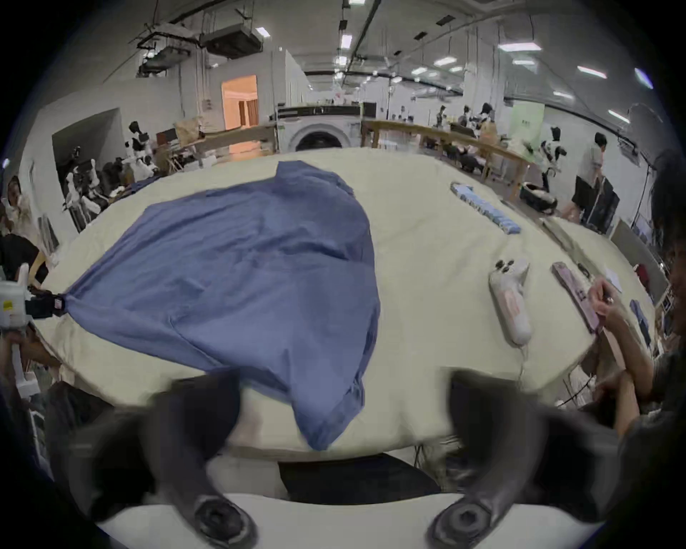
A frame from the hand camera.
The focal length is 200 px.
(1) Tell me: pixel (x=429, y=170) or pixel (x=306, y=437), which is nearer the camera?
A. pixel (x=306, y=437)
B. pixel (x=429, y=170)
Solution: A.
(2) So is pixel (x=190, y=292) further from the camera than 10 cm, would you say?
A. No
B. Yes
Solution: B.
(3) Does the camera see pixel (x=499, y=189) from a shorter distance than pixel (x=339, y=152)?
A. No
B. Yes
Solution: A.
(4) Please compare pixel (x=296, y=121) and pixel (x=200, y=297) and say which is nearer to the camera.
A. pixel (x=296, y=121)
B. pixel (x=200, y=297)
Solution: B.
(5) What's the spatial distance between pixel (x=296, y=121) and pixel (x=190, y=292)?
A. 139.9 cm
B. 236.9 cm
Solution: A.
